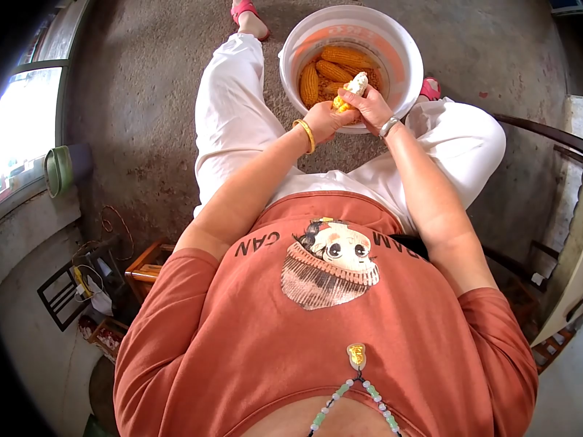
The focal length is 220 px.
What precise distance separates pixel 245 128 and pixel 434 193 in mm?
351

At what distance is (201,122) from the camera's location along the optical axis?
1.290ft

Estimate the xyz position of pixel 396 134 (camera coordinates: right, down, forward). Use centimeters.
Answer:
(17.4, -14.5, 33.0)

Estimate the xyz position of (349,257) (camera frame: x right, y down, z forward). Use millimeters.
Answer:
(57, 39, 213)

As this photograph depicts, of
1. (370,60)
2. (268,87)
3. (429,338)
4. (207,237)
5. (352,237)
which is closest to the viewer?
(429,338)

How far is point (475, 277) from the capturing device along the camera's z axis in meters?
0.198

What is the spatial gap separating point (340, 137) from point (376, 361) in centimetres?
73.7

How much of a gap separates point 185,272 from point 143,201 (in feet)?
3.123

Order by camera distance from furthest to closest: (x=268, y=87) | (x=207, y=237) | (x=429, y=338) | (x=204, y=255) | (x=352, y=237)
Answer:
(x=268, y=87), (x=207, y=237), (x=204, y=255), (x=352, y=237), (x=429, y=338)

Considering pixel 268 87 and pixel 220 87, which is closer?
pixel 220 87

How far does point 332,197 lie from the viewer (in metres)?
0.320

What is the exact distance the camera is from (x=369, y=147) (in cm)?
74.6

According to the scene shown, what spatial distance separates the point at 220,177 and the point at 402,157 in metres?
0.326

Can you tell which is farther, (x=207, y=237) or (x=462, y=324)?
(x=207, y=237)

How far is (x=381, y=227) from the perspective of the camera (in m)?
0.306

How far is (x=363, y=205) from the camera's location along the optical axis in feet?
1.053

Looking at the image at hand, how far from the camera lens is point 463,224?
0.851 ft

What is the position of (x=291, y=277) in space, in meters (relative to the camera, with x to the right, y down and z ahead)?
(-0.001, 0.052, 0.194)

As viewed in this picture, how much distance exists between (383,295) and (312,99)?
0.589 meters

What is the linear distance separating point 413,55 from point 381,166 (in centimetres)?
27.9

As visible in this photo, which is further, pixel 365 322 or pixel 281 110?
pixel 281 110

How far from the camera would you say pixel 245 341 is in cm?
14.7

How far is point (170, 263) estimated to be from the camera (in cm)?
24.8
